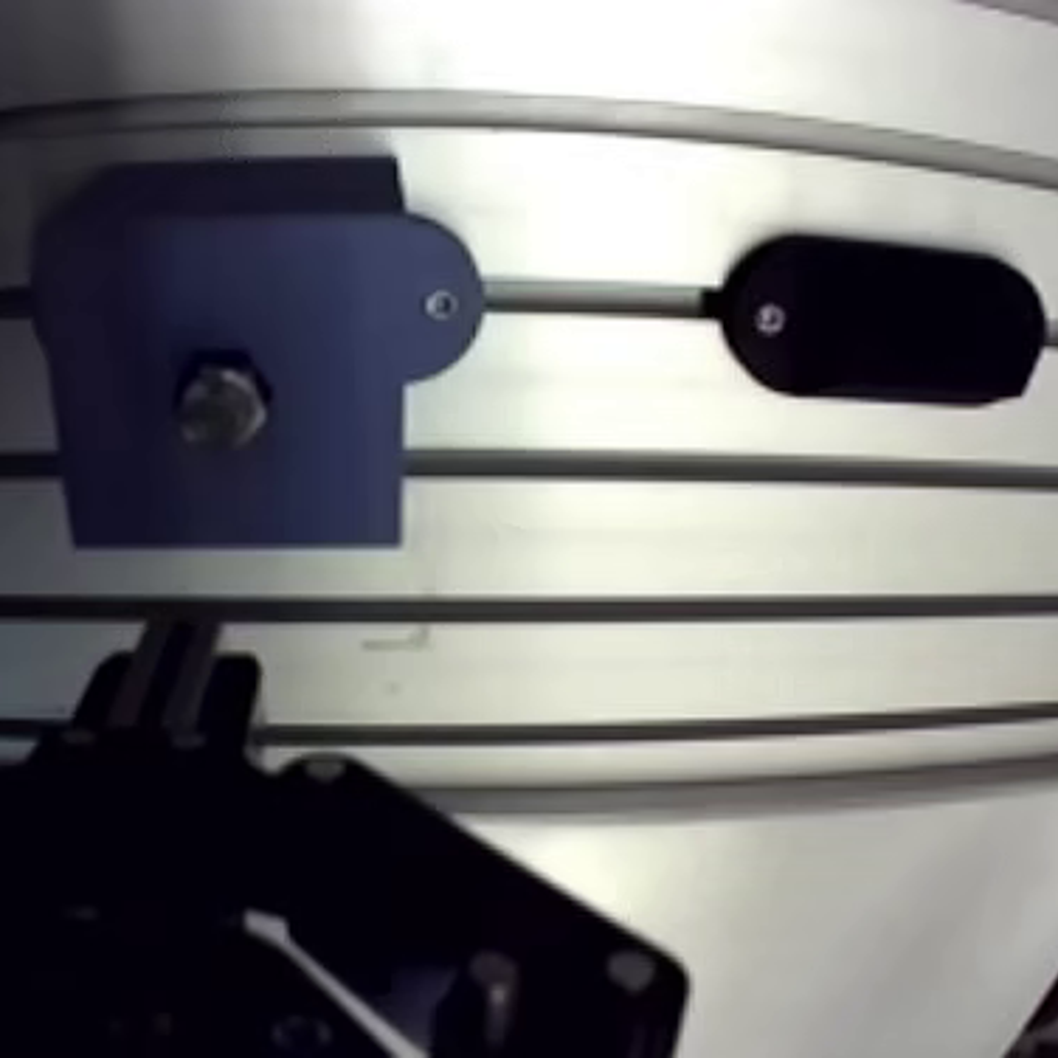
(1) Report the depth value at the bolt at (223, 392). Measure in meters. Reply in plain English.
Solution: The z-distance from the camera to the bolt at (223, 392) is 0.212 m.
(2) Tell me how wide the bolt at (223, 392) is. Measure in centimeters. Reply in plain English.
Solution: The width of the bolt at (223, 392) is 1.8 cm.
